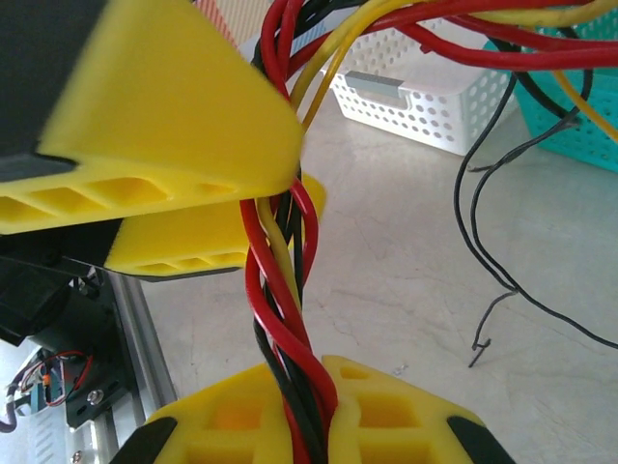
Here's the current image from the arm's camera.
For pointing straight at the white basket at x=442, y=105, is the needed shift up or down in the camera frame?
up
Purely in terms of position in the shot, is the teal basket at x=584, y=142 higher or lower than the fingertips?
higher
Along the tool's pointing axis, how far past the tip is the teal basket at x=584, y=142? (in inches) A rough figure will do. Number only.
9
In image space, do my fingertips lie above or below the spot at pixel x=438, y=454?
above
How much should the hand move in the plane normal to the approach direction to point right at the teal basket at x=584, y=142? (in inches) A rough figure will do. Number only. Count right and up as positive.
9, 0
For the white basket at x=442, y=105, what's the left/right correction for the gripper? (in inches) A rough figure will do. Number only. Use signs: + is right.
5
